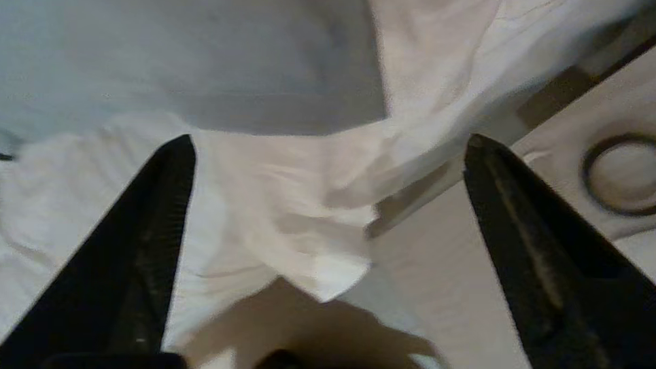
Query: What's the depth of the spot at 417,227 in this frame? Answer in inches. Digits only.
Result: 15.0
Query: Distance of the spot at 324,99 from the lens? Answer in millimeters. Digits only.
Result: 136
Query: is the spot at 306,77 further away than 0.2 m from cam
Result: No.
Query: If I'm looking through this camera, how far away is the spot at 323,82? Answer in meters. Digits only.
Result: 0.134
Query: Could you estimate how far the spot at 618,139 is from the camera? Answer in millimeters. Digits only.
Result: 317
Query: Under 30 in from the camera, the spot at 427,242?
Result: Yes.
